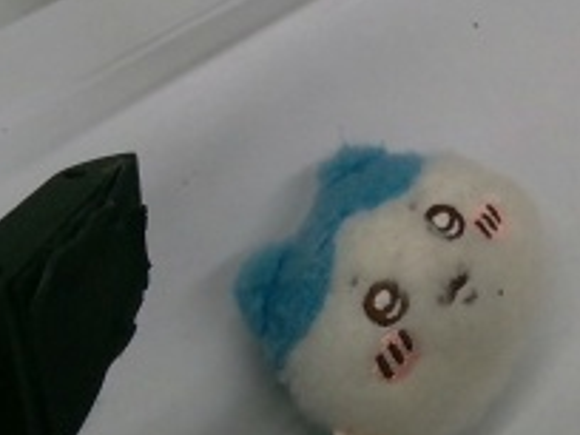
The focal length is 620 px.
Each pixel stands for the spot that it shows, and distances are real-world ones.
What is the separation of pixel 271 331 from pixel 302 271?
13mm

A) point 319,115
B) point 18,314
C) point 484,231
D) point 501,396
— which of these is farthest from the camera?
point 319,115

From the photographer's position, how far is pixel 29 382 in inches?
2.75

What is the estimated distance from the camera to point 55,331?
73 mm

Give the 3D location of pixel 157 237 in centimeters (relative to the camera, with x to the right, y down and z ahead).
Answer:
(-3.1, 0.5, 15.2)

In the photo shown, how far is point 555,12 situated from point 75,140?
14.3 centimetres

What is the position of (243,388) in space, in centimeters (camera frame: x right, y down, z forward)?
(-1.0, 3.8, 14.2)

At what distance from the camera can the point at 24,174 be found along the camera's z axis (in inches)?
6.14

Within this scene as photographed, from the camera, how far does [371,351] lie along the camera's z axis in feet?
0.38

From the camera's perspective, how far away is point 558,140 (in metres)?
0.17

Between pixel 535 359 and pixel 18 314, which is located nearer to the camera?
pixel 18 314

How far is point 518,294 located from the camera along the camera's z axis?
0.386ft

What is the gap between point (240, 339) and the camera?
0.476 ft

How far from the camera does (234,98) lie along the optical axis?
0.17 m

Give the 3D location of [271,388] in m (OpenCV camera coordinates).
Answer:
(-0.004, 0.038, 0.142)

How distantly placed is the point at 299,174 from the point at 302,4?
2.10 inches

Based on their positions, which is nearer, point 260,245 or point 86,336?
point 86,336

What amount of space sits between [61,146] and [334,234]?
77 millimetres

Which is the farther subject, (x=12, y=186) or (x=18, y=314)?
(x=12, y=186)

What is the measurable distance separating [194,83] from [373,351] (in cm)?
8.8

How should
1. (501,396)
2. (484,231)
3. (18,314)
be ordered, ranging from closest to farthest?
(18,314), (484,231), (501,396)

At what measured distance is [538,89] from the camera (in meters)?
0.17

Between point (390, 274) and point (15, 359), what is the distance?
7.0 cm
